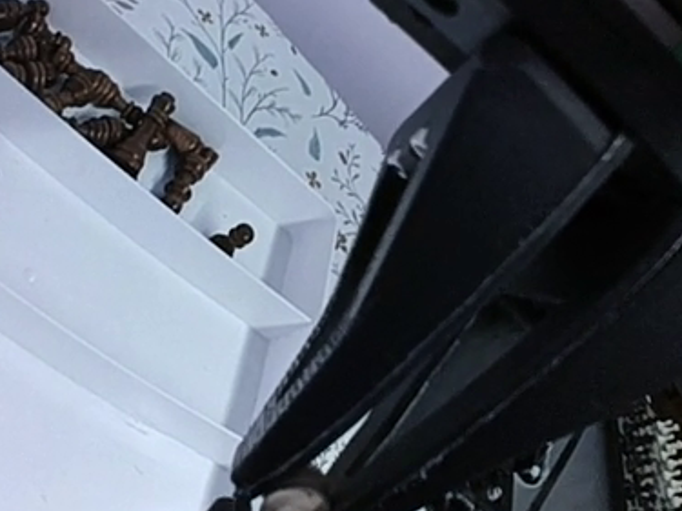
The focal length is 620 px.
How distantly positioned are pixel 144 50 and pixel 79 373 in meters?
0.167

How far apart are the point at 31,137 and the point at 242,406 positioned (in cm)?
16.2

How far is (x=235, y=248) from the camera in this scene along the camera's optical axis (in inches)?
12.84

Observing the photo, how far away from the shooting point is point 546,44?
7.1 centimetres

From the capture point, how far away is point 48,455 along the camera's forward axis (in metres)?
0.211

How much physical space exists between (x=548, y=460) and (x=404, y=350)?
0.521m

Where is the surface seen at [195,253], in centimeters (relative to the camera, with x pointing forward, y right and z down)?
(28.7, -6.8, 0.0)

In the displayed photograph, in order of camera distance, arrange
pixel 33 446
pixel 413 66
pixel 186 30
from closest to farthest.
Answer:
1. pixel 33 446
2. pixel 186 30
3. pixel 413 66

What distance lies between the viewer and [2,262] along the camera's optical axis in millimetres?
226

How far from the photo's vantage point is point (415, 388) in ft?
0.295

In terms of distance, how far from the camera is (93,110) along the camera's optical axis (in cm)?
29.3

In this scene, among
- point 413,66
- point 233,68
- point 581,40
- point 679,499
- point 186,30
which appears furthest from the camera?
point 679,499

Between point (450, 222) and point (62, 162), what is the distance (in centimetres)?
22.5

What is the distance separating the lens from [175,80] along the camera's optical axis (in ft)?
1.011

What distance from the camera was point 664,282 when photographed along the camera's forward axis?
7.5cm

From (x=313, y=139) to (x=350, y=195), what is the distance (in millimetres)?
50

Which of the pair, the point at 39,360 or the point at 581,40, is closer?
the point at 581,40

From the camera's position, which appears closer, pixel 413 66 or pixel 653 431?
pixel 413 66

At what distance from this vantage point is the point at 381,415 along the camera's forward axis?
91 mm

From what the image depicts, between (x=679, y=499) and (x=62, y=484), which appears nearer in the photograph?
(x=62, y=484)

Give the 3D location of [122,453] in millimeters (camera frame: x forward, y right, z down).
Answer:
(238, -89, 83)

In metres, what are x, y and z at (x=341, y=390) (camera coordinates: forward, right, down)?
(0.087, 0.000, 0.019)

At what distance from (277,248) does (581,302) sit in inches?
11.69
